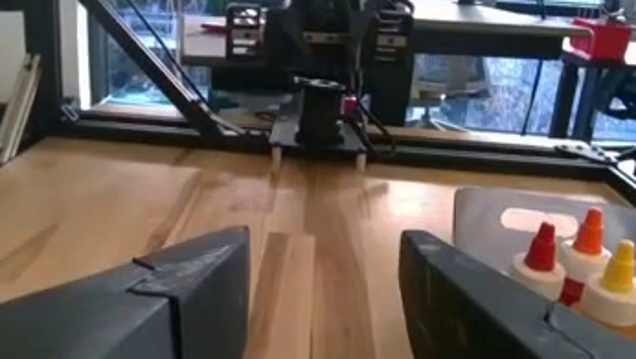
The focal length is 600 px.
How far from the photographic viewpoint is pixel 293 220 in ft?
1.942

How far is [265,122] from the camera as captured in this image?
2.662 ft

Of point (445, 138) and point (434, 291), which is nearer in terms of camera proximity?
point (434, 291)

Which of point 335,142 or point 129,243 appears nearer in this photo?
point 129,243

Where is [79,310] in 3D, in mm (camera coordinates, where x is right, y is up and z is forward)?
(-26, -14, 63)

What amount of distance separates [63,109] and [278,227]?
36.6cm

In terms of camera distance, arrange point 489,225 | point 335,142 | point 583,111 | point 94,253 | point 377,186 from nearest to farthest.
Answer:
point 94,253
point 489,225
point 377,186
point 335,142
point 583,111

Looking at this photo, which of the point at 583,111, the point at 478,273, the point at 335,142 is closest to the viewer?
the point at 478,273

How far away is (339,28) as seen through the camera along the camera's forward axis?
58.6cm

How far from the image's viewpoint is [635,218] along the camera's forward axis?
66.5cm

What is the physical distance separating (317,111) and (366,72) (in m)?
0.140

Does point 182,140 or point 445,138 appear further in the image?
point 445,138

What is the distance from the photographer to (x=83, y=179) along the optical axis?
640mm

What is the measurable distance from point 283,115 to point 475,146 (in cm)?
26.0

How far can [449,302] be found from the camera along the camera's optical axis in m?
0.084

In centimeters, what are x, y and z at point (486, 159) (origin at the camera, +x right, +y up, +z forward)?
(21.1, 2.6, 77.3)

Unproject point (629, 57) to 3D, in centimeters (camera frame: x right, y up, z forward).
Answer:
(116.9, 46.0, 230.6)

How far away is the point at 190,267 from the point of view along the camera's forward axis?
3.37 inches

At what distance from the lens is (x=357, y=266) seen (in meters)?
0.516

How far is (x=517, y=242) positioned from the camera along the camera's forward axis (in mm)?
588

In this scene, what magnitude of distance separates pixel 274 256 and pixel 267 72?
0.264 metres

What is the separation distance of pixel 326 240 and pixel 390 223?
0.082 m

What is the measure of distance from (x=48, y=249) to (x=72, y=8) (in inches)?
16.19
